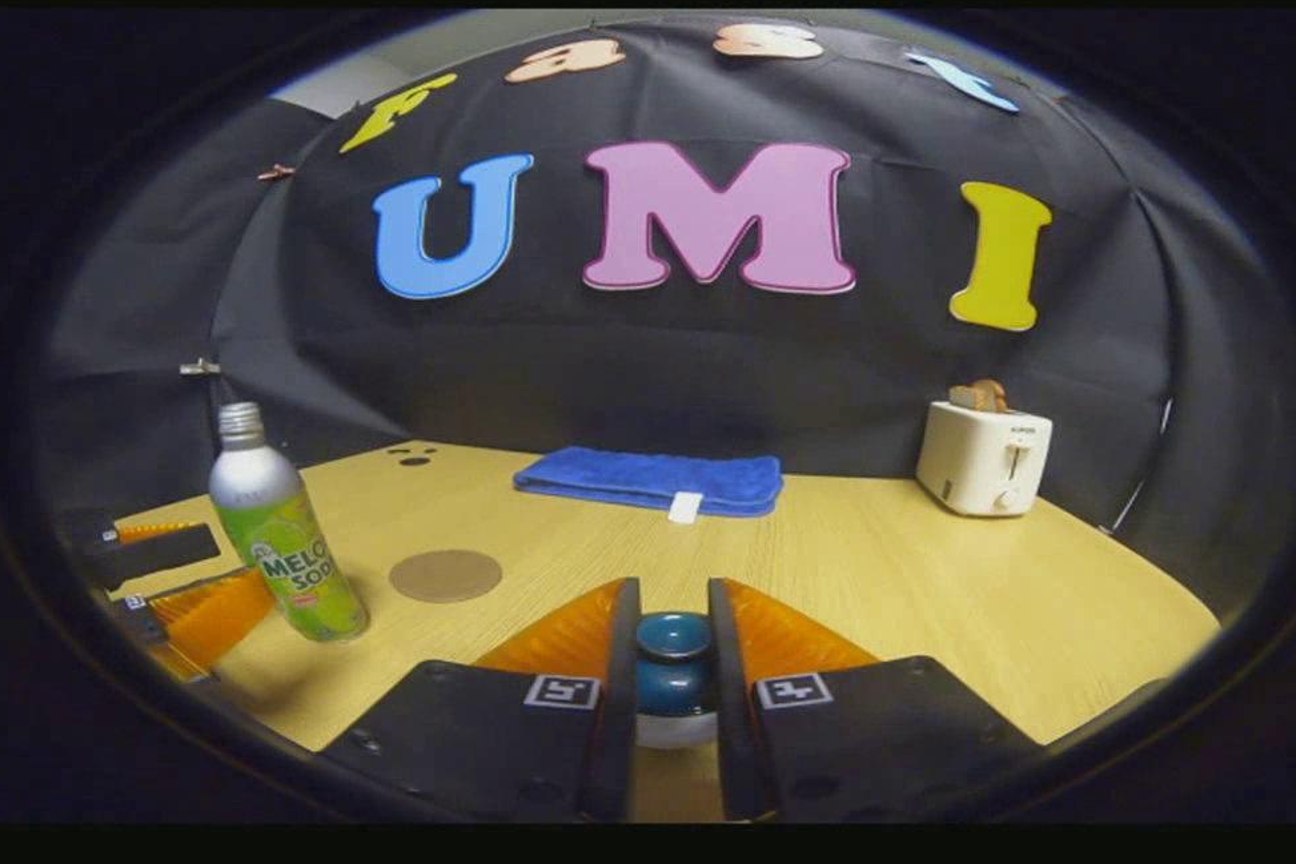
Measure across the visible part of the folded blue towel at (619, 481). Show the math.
Actual size ≈ 37.2 cm
Edges: (516, 476), (782, 489)
Apparent size = √((782 - 516)² + (489 - 476)²) = 266 px
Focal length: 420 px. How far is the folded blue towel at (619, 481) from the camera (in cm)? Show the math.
Distance = focal length × actual size / apparent size = 420 × 37.2 / 266 = 58.7 cm
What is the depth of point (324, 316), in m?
0.642
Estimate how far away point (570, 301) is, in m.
0.594
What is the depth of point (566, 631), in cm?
10.0
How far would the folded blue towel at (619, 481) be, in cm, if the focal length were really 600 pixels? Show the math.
Distance = focal length × actual size / apparent size = 600 × 37.2 / 266 = 83.9 cm
